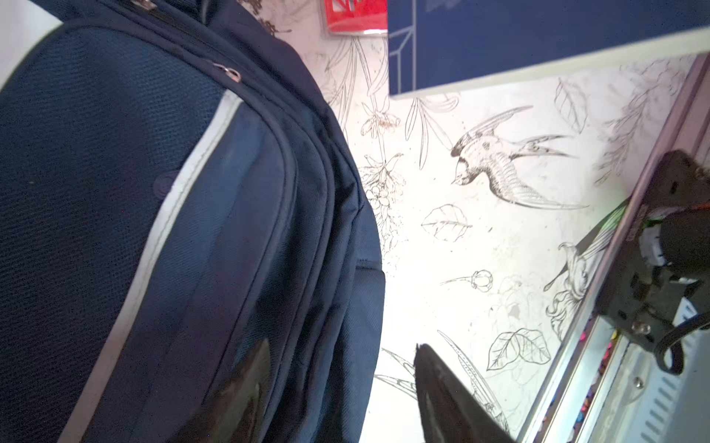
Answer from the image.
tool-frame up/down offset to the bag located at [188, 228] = 1.1 inches up.
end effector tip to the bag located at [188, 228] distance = 3.5 inches.
